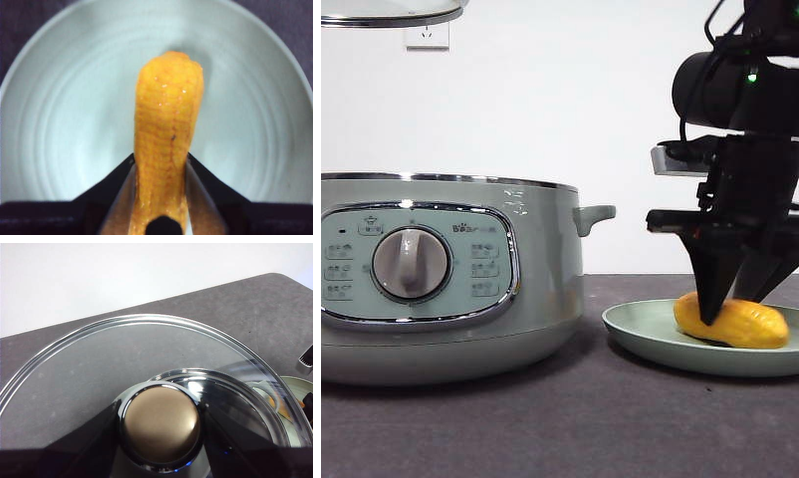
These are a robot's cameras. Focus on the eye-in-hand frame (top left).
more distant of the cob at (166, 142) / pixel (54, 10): Pixel (54, 10).
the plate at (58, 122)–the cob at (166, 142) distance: 82 mm.
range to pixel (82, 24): 131 mm.
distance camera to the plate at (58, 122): 149 mm.
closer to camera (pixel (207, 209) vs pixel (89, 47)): Pixel (207, 209).
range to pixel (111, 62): 147 mm.
